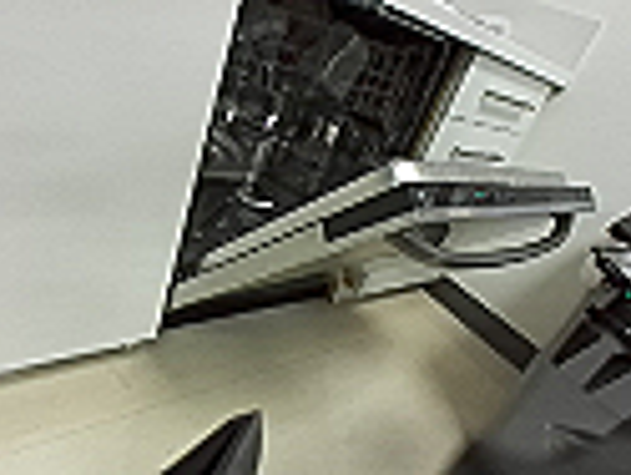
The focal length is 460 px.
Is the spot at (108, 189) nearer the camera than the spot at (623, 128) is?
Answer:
yes
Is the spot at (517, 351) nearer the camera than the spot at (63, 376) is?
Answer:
no
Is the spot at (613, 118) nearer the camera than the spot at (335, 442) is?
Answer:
no
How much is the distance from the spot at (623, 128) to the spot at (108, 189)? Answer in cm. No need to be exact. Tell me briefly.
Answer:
Just about 136 cm.
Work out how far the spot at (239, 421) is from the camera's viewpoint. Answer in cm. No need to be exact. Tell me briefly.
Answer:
Roughly 9 cm from the viewpoint.
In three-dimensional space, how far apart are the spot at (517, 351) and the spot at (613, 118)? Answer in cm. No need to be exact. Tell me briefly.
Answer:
It comes to 81 cm.
